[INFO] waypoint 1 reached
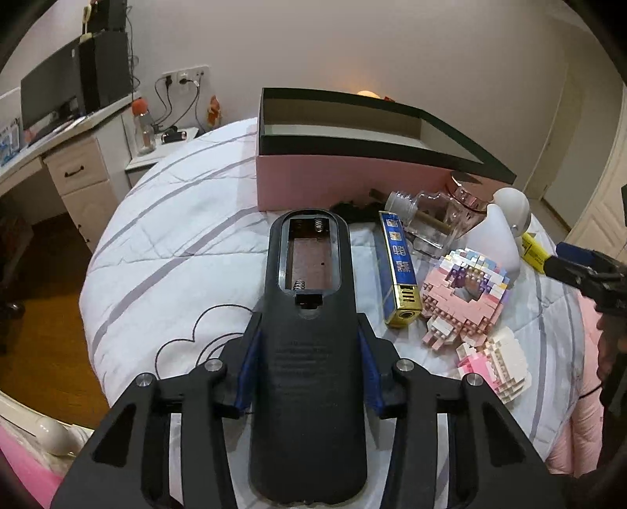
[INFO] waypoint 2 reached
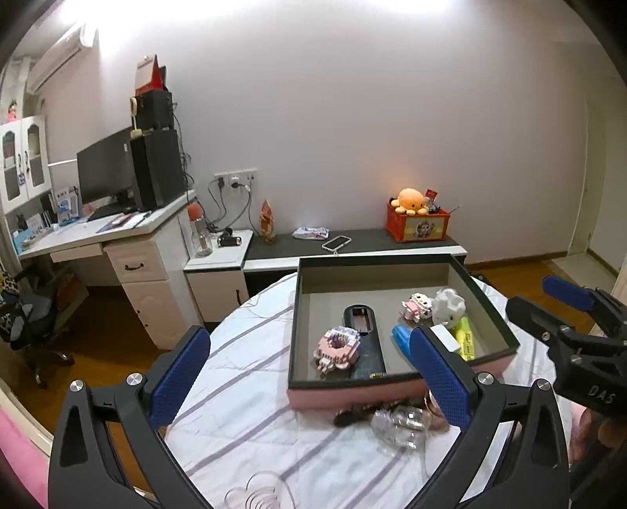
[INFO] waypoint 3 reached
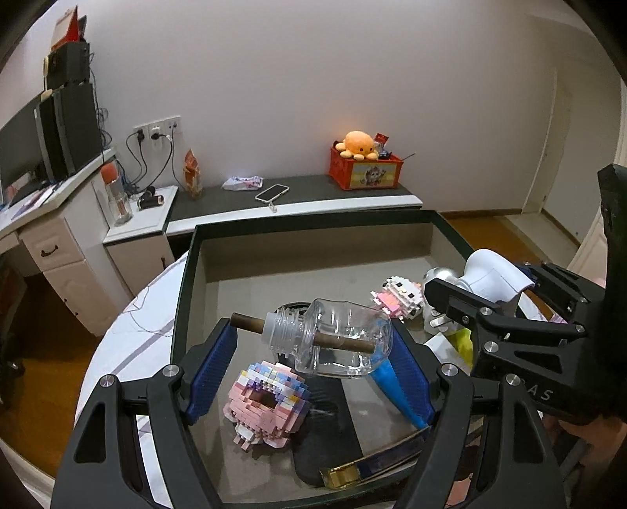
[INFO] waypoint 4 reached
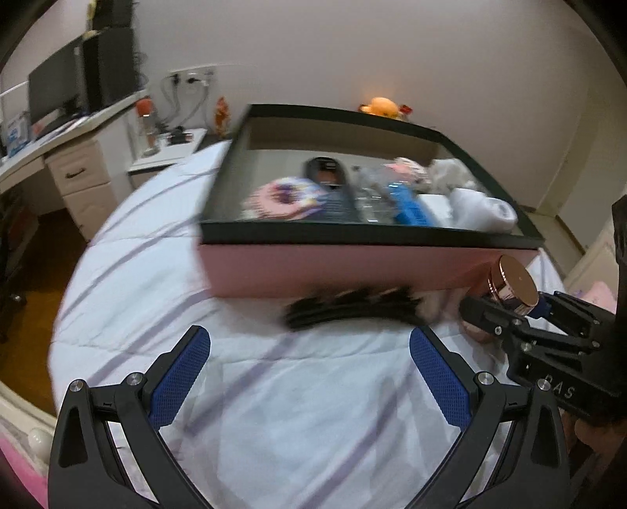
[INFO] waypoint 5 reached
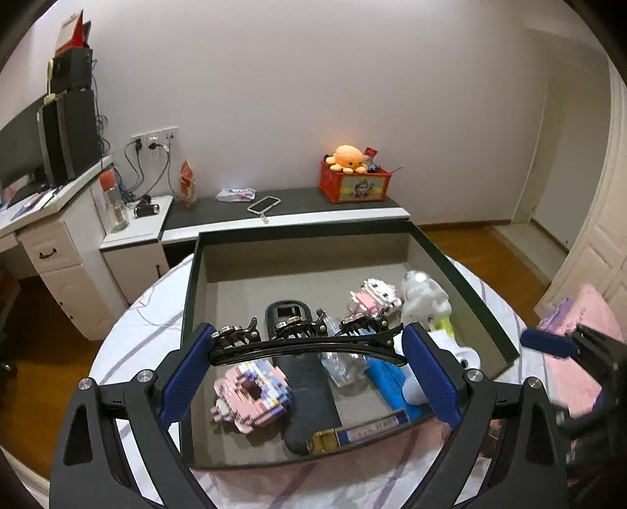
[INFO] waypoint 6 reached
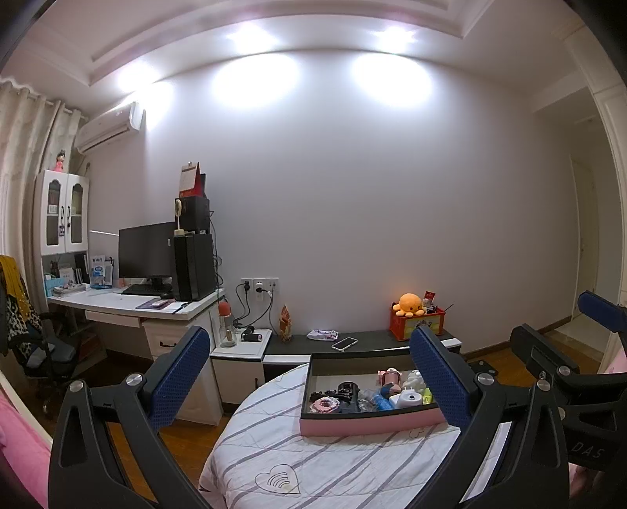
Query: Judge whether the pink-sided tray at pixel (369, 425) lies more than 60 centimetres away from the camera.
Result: no
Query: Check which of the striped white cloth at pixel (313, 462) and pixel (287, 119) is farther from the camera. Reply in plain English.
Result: Comparing the striped white cloth at pixel (313, 462) with pixel (287, 119), the object at greater depth is pixel (287, 119).
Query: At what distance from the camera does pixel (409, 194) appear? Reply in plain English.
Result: The camera sees pixel (409, 194) at a depth of 146.6 centimetres.
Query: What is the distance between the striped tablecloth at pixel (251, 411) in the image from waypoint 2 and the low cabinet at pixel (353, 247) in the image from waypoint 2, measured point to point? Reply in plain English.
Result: The segment joining the striped tablecloth at pixel (251, 411) in the image from waypoint 2 and the low cabinet at pixel (353, 247) in the image from waypoint 2 has a length of 106.0 centimetres.
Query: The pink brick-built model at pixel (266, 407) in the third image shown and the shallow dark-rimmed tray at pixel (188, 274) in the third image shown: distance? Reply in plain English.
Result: Taking depth into account, the pink brick-built model at pixel (266, 407) in the third image shown and the shallow dark-rimmed tray at pixel (188, 274) in the third image shown are 11.8 centimetres apart.
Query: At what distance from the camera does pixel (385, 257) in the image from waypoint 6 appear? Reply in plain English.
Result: From the lens, pixel (385, 257) in the image from waypoint 6 is about 150.8 centimetres away.
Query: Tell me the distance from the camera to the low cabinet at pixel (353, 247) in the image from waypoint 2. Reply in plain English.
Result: Relative to the camera, the low cabinet at pixel (353, 247) in the image from waypoint 2 sits at a depth of 121.6 centimetres.
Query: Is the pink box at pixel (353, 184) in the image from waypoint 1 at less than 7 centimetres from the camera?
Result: no
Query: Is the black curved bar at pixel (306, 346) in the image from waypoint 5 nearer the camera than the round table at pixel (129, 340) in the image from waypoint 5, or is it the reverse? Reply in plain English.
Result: For the black curved bar at pixel (306, 346) in the image from waypoint 5 versus the round table at pixel (129, 340) in the image from waypoint 5, closer to the camera is the black curved bar.
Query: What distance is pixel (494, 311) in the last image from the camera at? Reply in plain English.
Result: The camera is separated from pixel (494, 311) in the last image by 154.2 centimetres.
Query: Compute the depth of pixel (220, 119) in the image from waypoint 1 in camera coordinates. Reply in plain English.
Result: The distance between the lens and pixel (220, 119) in the image from waypoint 1 is 100.8 centimetres.
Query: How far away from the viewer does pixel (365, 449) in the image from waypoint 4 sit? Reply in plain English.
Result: Pixel (365, 449) in the image from waypoint 4 lies at roughly 9.0 centimetres from the camera.
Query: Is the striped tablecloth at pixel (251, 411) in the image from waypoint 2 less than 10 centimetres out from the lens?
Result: no
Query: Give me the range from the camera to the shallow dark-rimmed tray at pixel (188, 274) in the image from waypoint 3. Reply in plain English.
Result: From where the picture was taken, the shallow dark-rimmed tray at pixel (188, 274) in the image from waypoint 3 is about 17.8 centimetres away.
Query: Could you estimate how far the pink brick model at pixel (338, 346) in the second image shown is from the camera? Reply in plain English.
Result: The camera sees the pink brick model at pixel (338, 346) in the second image shown at a depth of 27.8 centimetres.
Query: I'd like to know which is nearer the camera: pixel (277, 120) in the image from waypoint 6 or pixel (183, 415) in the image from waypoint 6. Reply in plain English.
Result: The nearer to the camera, of pixel (277, 120) in the image from waypoint 6 and pixel (183, 415) in the image from waypoint 6, is pixel (183, 415) in the image from waypoint 6.
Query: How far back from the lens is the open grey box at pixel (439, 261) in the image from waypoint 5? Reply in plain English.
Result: Relative to the camera, the open grey box at pixel (439, 261) in the image from waypoint 5 sits at a depth of 26.4 centimetres.
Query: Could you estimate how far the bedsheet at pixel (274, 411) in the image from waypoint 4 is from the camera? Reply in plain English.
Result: From the lens, the bedsheet at pixel (274, 411) in the image from waypoint 4 is about 10.1 centimetres away.
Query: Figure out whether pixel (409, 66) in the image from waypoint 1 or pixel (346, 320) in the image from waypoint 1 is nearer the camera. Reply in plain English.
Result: From the camera's viewpoint, the closer of pixel (346, 320) in the image from waypoint 1 and pixel (409, 66) in the image from waypoint 1 is pixel (346, 320) in the image from waypoint 1.
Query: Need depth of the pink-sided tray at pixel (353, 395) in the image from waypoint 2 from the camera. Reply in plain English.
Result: The distance from the camera to the pink-sided tray at pixel (353, 395) in the image from waypoint 2 is 20.8 centimetres.
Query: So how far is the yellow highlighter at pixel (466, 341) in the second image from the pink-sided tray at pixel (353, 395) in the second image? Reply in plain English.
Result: The yellow highlighter at pixel (466, 341) in the second image and the pink-sided tray at pixel (353, 395) in the second image sit about 18.0 centimetres from each other.
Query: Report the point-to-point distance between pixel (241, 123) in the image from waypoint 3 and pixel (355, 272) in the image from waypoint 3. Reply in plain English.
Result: Straight-line distance, pixel (241, 123) in the image from waypoint 3 to pixel (355, 272) in the image from waypoint 3: 100.7 centimetres.
